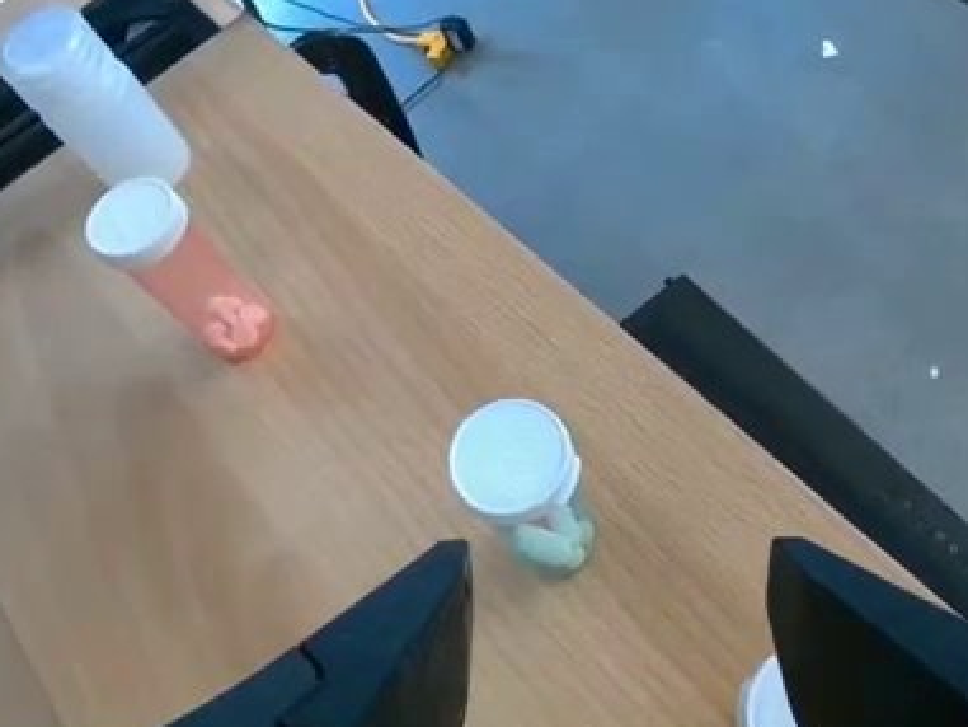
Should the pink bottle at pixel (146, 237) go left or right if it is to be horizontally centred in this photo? Right.
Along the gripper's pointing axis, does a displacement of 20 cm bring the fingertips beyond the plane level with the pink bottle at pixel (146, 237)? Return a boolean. True
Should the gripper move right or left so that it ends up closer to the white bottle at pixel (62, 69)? Left.
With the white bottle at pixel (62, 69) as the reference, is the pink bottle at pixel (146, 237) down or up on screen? Down.
